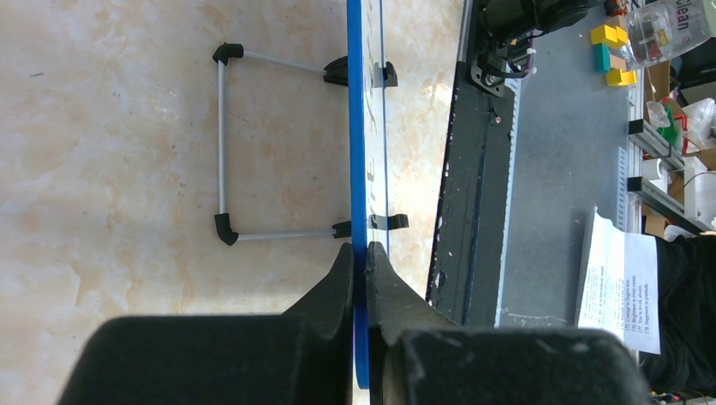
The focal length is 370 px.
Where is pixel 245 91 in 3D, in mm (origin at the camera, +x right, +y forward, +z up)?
(-93, 305, 91)

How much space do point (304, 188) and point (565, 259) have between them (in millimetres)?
460

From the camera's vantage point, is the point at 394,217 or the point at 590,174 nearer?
the point at 394,217

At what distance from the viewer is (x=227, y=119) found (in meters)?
0.295

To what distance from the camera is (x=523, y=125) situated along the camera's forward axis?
0.535 metres

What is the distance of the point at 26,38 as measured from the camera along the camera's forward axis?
229mm

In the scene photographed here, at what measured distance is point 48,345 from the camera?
224mm

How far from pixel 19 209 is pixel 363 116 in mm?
221

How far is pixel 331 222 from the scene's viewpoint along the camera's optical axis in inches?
13.51

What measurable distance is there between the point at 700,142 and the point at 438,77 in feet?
3.236

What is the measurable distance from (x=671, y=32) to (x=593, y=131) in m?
0.269

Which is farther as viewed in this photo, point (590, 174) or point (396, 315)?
point (590, 174)

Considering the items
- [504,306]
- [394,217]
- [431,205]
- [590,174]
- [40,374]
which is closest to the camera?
[40,374]

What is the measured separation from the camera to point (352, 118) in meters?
0.141

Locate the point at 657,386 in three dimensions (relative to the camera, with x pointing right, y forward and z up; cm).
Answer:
(68.2, 82.2, -42.0)

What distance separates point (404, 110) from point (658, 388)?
36.30 inches

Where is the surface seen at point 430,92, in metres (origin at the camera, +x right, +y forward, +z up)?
(0.085, 0.432, 0.129)

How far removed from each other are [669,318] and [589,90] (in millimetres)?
641

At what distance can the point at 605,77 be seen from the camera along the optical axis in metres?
0.712

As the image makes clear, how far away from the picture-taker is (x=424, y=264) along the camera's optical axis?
1.334ft

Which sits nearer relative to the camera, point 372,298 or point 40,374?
point 372,298

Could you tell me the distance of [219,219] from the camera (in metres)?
0.282

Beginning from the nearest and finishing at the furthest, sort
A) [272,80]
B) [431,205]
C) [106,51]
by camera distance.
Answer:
[106,51] → [272,80] → [431,205]
